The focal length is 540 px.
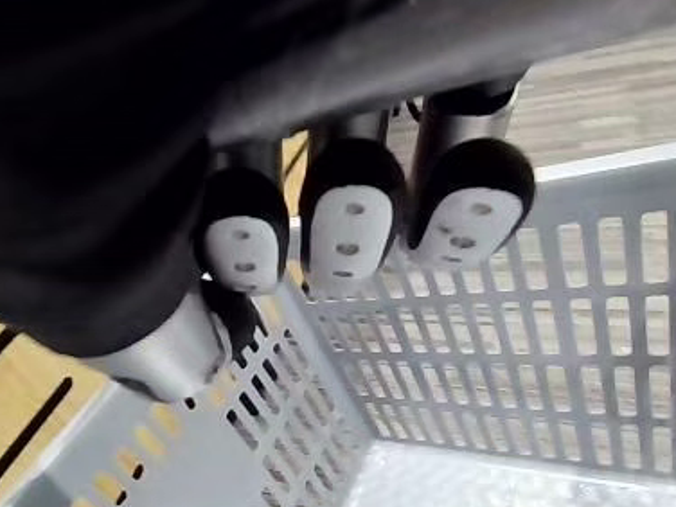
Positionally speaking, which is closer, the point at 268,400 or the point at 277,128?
the point at 277,128

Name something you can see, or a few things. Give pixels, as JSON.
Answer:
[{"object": "slotted wall", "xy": [622, 319]}]

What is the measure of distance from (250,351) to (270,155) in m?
0.223

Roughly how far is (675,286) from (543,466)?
0.457 feet

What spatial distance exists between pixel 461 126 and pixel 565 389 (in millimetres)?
231

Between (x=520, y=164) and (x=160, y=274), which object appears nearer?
(x=160, y=274)

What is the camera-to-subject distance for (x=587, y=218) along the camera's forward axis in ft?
0.791

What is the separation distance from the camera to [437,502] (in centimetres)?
33.6

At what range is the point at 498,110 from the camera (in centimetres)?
10.8

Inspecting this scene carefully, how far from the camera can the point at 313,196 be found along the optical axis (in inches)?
3.90

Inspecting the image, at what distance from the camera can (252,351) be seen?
31.2 centimetres

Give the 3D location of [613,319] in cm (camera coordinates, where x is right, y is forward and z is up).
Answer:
(12.2, 26.7, -3.1)

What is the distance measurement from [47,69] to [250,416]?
0.281 m

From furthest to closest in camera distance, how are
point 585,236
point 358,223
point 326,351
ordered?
point 326,351 → point 585,236 → point 358,223

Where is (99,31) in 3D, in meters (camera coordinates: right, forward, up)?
(-0.022, 0.049, 0.020)

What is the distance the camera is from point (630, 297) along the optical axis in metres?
0.256

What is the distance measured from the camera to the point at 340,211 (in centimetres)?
10.0

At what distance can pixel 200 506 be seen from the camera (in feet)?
0.868
